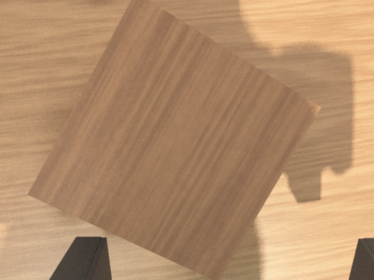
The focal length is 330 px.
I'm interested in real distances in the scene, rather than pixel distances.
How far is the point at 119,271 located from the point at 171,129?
68 mm

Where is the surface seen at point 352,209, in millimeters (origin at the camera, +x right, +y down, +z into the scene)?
(59, 25, 119)

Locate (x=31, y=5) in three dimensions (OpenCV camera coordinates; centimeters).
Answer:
(-4.4, -3.8, 9.5)

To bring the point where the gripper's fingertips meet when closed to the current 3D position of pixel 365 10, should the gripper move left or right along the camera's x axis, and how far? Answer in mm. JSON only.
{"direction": "right", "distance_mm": 46}

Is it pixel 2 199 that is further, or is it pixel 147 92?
pixel 2 199

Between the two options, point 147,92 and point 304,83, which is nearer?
point 147,92

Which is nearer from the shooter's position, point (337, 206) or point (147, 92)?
point (147, 92)

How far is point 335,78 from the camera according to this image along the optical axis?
11.0 centimetres

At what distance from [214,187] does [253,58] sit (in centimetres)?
5.5

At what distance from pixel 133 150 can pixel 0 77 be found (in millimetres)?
59

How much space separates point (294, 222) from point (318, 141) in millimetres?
30

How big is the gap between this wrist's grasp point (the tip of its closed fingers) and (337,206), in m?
0.05

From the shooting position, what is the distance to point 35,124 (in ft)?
0.33

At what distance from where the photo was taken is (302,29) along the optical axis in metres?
0.11

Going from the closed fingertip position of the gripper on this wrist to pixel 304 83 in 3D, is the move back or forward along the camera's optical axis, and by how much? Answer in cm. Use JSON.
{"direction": "forward", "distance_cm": 1.9}

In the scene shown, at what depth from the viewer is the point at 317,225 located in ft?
0.39

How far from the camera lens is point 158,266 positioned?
11.2 cm

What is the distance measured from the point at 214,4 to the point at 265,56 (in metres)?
0.02

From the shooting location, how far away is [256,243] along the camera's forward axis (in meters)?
0.12

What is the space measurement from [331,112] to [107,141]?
0.266 feet

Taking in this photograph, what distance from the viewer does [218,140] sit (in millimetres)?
65

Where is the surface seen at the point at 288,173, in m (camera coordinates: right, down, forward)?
(0.034, 0.011, 0.113)

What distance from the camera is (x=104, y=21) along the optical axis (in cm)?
9.8

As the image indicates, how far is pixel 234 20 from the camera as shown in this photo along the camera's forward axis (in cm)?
10.3

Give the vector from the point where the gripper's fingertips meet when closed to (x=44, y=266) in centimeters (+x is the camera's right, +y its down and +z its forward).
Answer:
(-5.7, 0.7, 1.6)
